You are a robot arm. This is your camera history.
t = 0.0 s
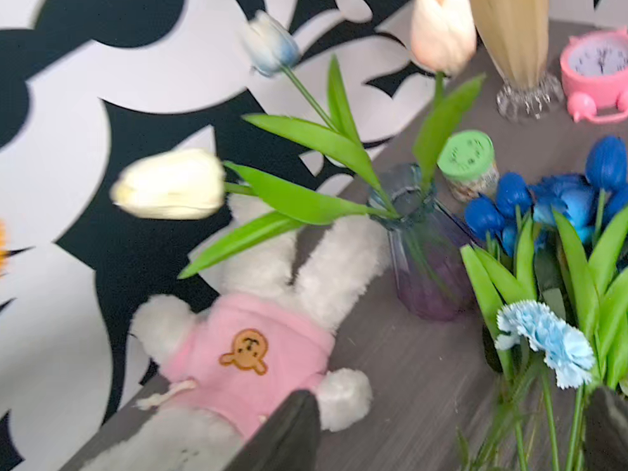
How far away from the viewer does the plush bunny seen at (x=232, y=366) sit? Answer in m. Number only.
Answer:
0.410
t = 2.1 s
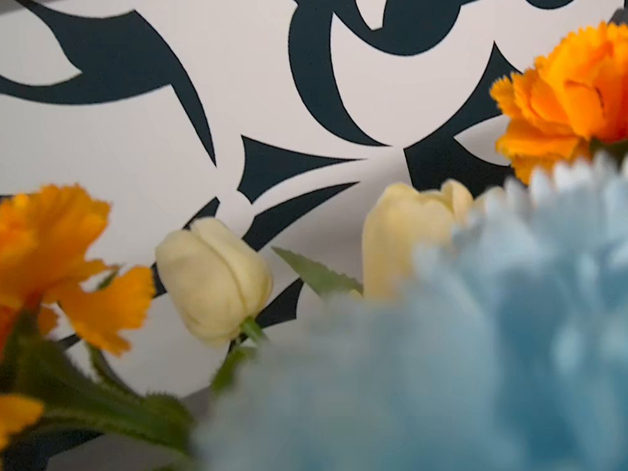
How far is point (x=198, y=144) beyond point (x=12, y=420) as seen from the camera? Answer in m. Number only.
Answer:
0.288
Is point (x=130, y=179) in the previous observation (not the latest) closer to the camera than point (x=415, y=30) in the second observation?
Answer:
Yes.
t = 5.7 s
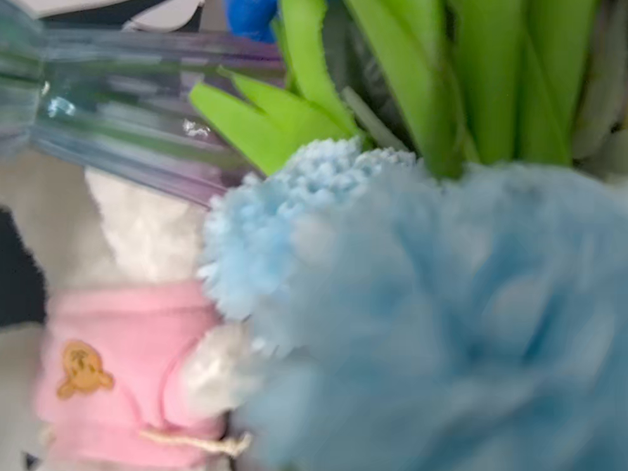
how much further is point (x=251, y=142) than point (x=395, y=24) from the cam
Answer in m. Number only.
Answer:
0.077
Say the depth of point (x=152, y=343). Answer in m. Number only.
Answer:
0.307
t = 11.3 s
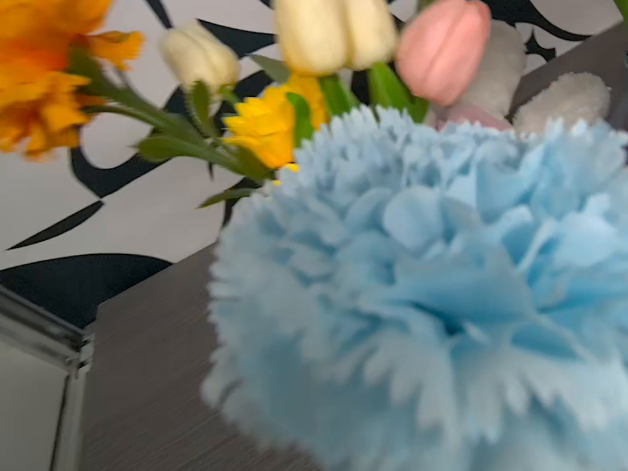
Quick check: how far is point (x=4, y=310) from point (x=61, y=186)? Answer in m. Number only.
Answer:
0.153
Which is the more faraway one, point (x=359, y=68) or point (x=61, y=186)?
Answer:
point (x=61, y=186)
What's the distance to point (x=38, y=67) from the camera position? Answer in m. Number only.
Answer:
0.190
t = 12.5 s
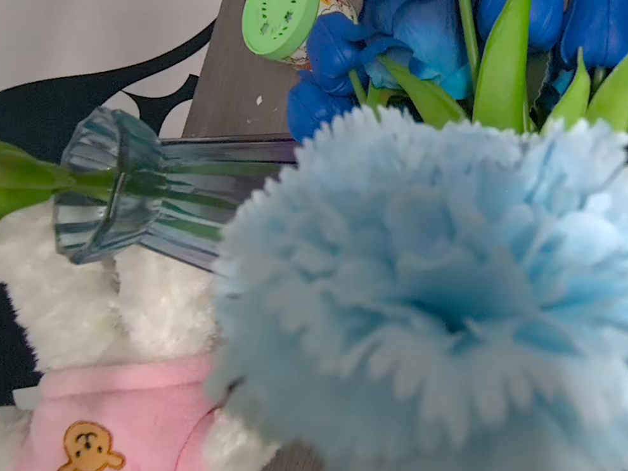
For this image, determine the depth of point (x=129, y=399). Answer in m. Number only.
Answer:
0.321
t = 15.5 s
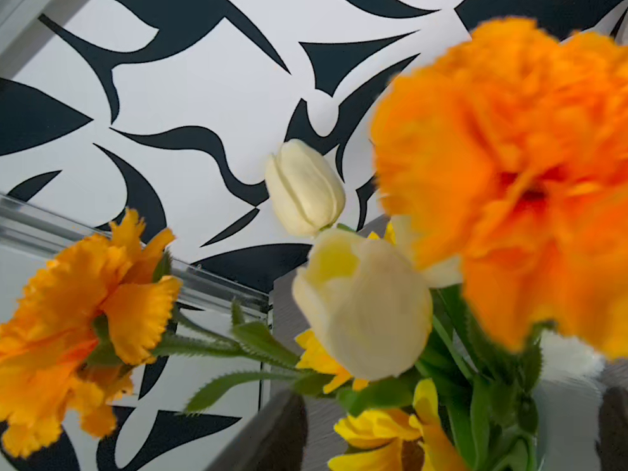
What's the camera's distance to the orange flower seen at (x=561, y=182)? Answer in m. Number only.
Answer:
0.075
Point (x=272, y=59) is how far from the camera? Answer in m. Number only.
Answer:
0.414
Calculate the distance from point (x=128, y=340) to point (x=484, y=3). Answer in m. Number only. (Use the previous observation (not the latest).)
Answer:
0.295
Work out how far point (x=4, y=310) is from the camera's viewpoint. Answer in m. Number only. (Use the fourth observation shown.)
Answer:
0.610
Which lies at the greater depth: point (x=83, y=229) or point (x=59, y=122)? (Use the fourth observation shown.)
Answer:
point (x=83, y=229)
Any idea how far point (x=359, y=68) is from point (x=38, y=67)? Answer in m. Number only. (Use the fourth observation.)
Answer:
0.120
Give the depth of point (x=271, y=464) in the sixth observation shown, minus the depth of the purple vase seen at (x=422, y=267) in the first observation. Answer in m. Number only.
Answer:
-0.267
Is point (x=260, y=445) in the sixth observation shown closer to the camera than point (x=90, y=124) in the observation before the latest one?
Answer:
Yes.
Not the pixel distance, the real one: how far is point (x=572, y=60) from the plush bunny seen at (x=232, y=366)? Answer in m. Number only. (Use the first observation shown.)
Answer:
0.510
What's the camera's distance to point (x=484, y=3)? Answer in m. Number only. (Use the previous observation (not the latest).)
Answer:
0.141
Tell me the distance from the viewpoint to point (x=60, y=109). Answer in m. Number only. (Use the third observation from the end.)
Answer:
0.197
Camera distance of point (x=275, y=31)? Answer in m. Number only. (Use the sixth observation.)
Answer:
0.393
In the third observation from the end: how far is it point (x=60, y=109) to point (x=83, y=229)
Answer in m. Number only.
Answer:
0.423
